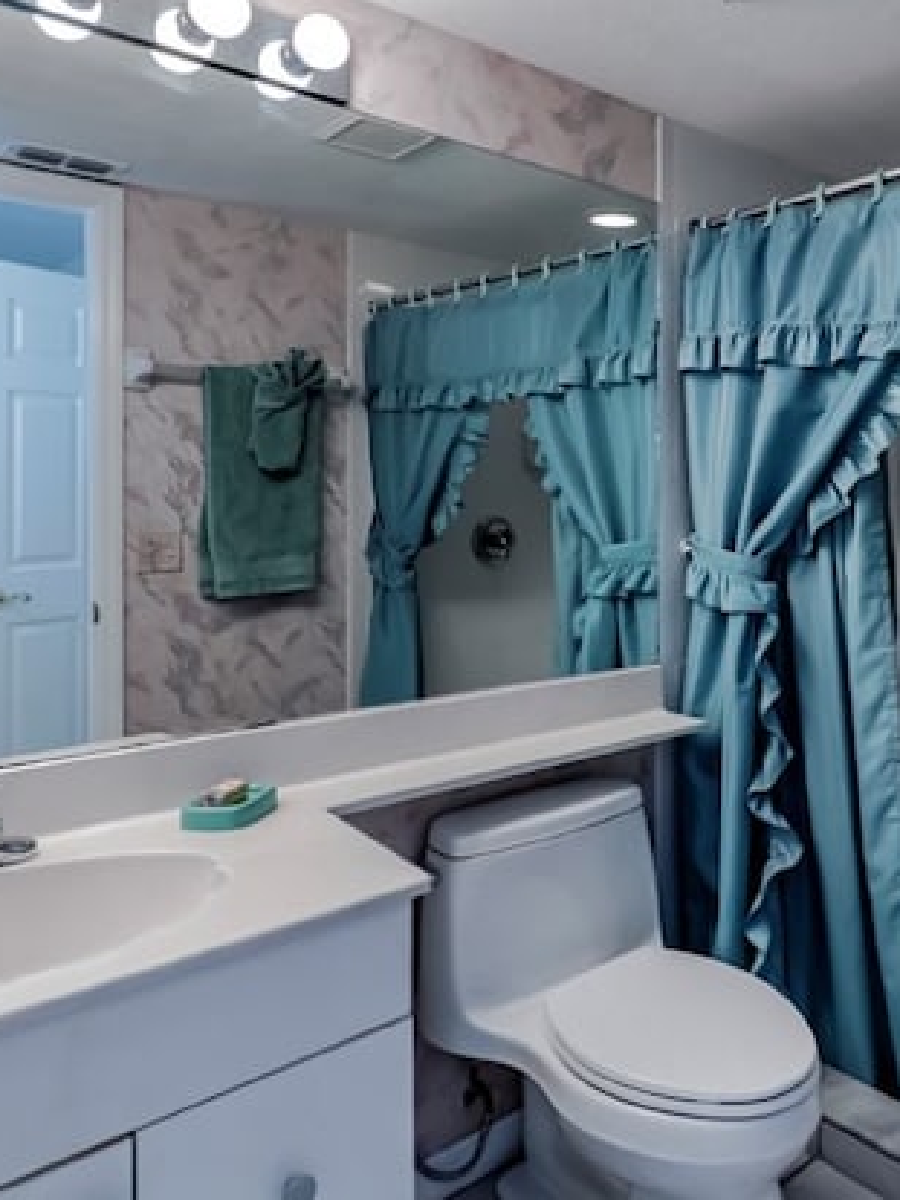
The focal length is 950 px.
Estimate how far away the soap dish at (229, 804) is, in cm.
137.8
